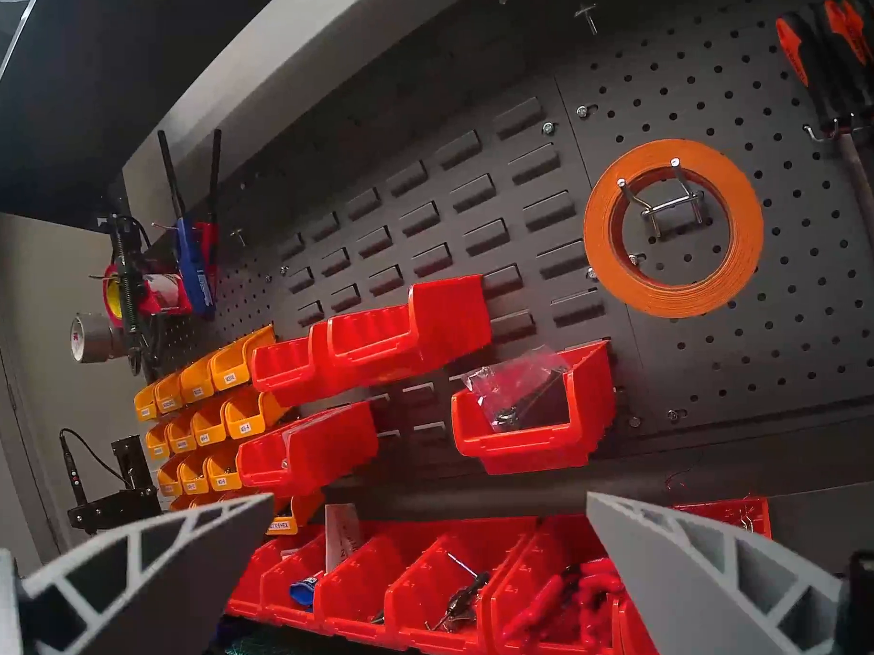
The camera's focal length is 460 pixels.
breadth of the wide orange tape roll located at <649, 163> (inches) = 4.5
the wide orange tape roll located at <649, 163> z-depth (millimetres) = 285
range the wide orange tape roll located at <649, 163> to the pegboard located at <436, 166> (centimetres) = 28.4
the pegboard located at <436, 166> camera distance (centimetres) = 51.5
